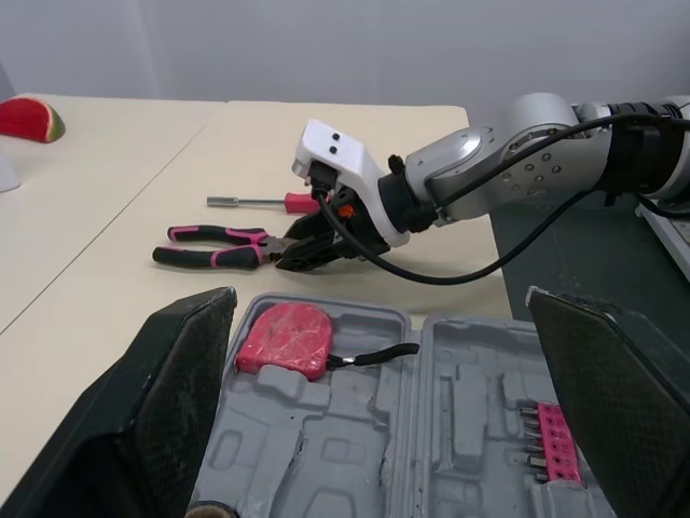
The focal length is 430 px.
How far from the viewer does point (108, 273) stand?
380mm

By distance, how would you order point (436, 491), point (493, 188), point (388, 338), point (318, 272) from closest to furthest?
point (436, 491) < point (493, 188) < point (388, 338) < point (318, 272)

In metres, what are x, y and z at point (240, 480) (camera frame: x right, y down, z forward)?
(-0.058, 0.121, 0.229)

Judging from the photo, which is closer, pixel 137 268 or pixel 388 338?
pixel 388 338

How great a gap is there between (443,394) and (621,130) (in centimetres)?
19.2

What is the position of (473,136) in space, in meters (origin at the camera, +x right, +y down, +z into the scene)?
(0.083, -0.080, 0.278)

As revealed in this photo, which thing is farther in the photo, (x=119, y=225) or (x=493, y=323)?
(x=119, y=225)

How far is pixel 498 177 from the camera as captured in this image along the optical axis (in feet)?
0.884

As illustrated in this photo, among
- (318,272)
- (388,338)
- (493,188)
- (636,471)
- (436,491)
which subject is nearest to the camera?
(636,471)

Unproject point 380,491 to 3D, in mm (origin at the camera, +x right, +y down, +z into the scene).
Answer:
(17, 125, 227)

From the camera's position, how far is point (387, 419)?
0.252 m

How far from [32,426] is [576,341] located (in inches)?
12.58

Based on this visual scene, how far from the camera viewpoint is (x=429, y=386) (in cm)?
26.0

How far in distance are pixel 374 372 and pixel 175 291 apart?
189 mm

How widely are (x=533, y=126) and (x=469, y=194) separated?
0.185 feet

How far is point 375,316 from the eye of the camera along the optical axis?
0.309 m

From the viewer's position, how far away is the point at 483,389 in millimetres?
260

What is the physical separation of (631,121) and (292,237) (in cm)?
25.8

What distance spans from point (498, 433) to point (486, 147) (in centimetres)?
17.4

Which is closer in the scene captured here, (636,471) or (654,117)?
(636,471)

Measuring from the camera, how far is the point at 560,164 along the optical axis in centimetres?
25.7

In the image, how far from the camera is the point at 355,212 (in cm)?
31.7

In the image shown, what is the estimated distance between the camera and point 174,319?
0.074 meters
